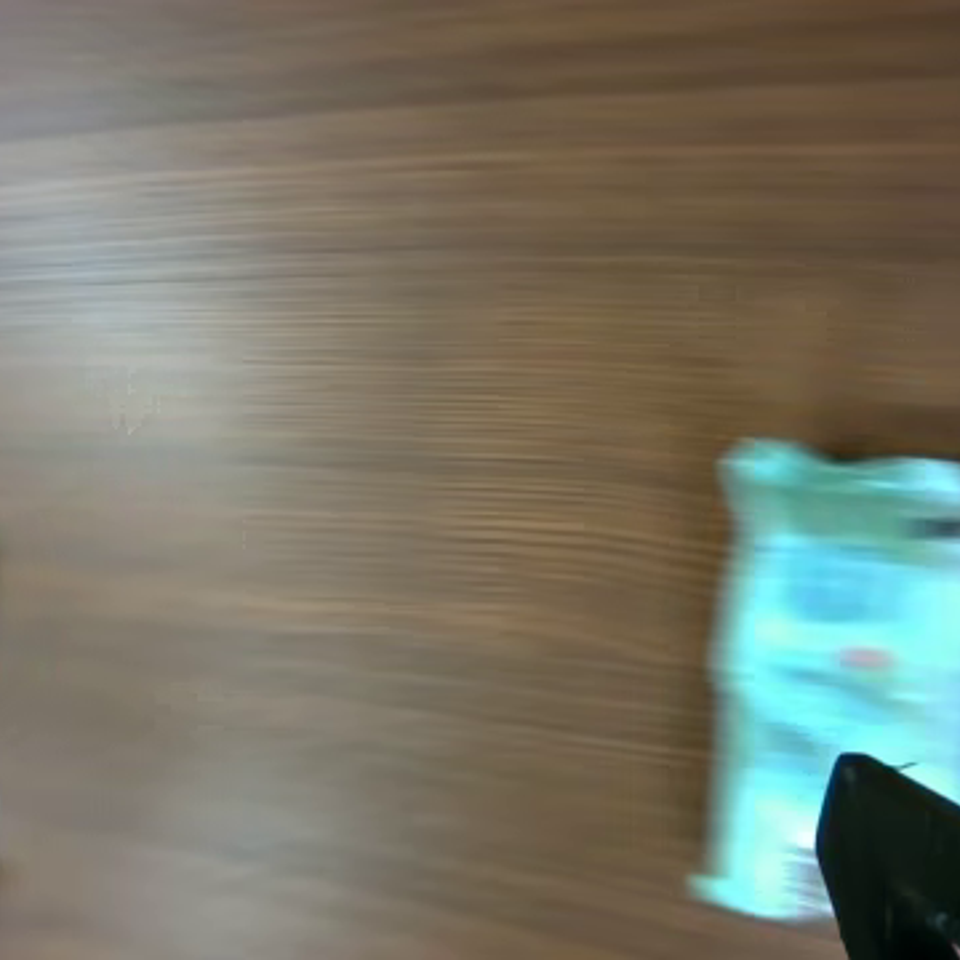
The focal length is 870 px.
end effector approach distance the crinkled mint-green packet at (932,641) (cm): 9
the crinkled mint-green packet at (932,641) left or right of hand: right
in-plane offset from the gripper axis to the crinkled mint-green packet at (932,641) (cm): 12 to the right, 4 down
